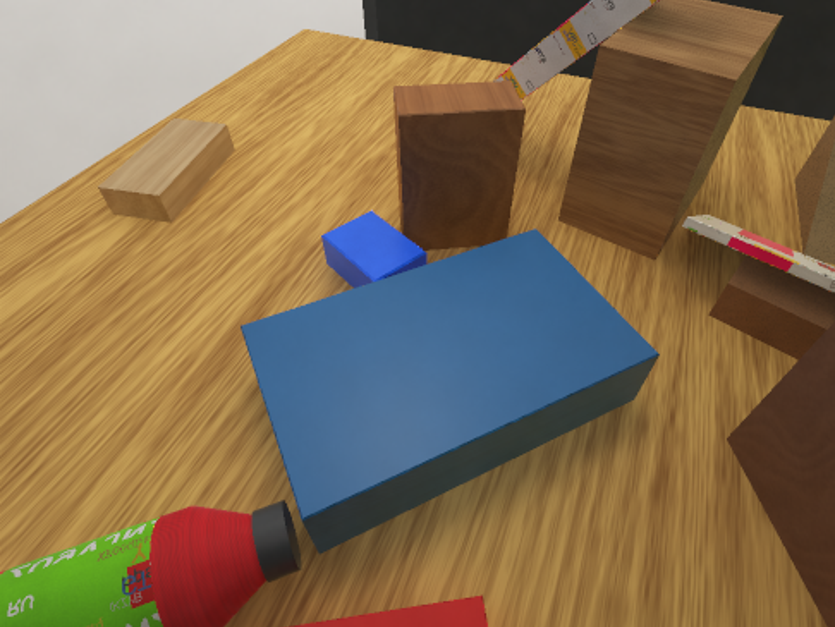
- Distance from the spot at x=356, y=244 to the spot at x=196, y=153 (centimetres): 18.7
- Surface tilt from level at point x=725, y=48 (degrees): 0
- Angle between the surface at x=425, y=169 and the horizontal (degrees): 90
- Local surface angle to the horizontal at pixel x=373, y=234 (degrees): 0
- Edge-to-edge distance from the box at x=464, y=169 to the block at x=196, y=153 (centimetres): 17.7
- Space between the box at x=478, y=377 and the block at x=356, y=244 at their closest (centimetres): 1.5
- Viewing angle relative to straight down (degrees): 42
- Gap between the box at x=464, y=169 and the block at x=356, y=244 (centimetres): 0.8
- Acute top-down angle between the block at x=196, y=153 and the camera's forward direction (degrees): 13
